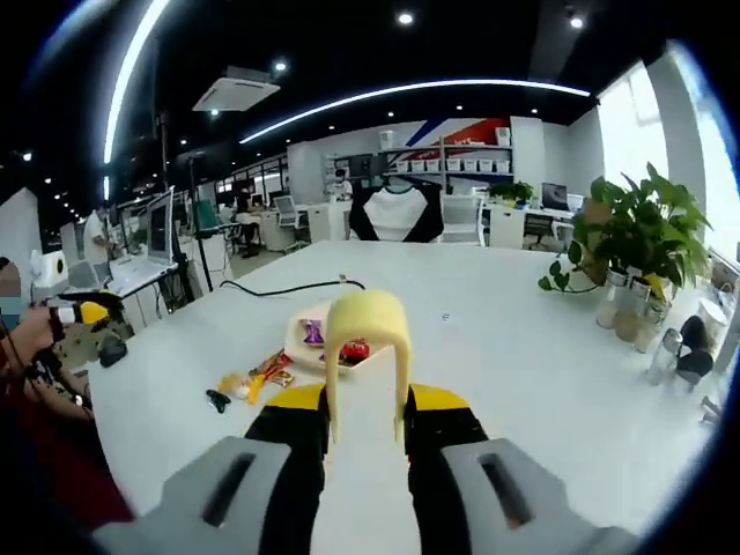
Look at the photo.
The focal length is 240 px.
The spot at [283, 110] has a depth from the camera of 3655 millimetres.
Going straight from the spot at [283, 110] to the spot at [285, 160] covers 1721 millimetres.
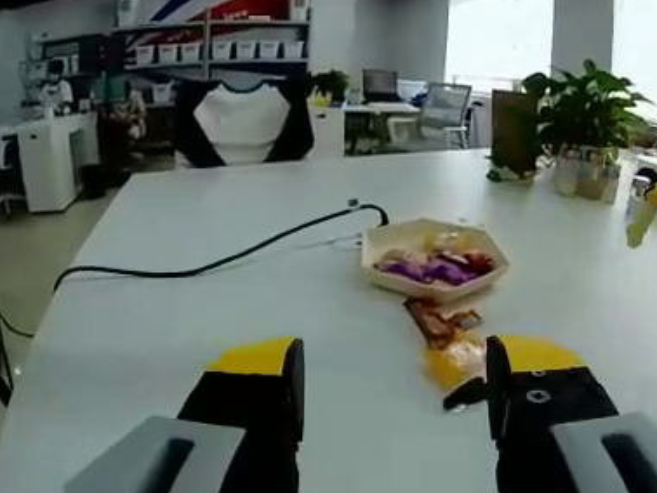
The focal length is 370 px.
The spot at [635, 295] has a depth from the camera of 380 millimetres.
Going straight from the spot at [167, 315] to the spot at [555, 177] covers 929 millimetres.
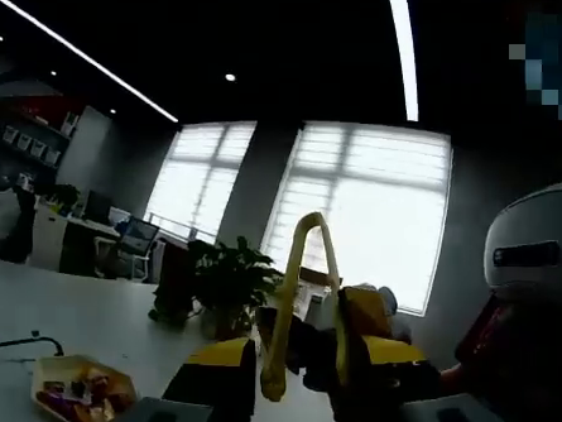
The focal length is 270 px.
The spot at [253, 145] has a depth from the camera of 3186 millimetres.
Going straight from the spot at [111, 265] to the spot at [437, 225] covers 3209 millimetres.
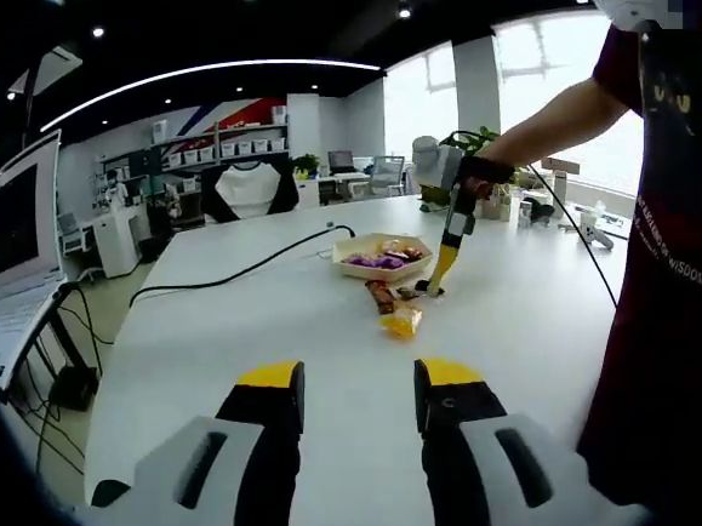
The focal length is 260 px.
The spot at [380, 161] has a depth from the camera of 2941 millimetres.
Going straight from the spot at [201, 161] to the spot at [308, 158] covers 2423 millimetres.
